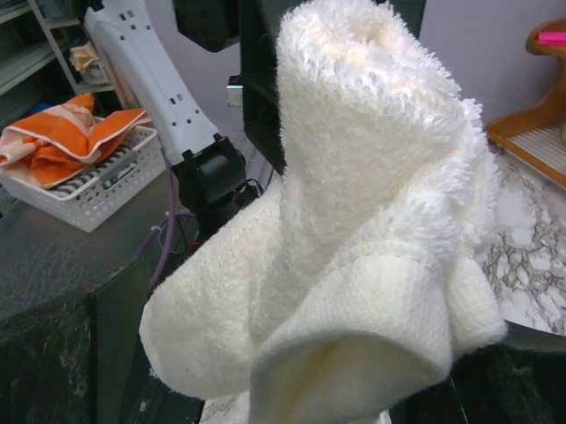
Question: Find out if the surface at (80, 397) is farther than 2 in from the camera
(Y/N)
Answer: Y

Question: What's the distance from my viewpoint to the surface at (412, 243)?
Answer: 3 in

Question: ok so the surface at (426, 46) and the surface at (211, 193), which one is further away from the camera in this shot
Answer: the surface at (426, 46)

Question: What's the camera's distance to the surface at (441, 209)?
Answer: 3 in

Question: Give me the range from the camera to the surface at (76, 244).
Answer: 24 in

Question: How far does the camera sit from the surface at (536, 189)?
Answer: 22 in

